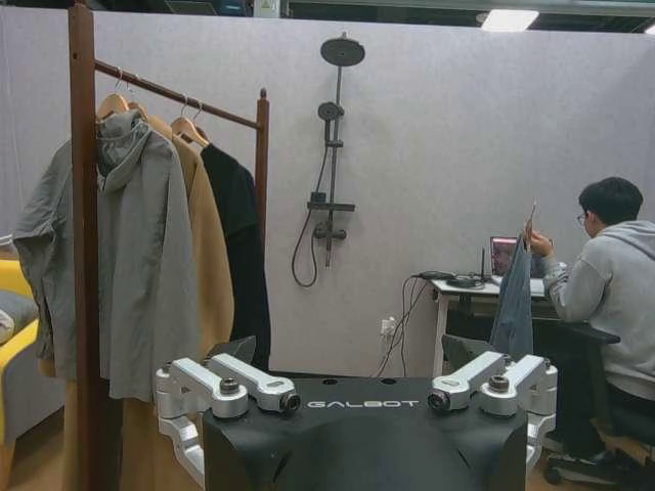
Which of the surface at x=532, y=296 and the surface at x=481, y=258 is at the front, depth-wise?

The nearer one is the surface at x=532, y=296.

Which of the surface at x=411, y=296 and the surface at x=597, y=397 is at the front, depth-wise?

The nearer one is the surface at x=597, y=397.

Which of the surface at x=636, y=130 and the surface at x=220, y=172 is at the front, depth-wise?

The nearer one is the surface at x=220, y=172.

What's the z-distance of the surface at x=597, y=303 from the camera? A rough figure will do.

Around 1.2 m.

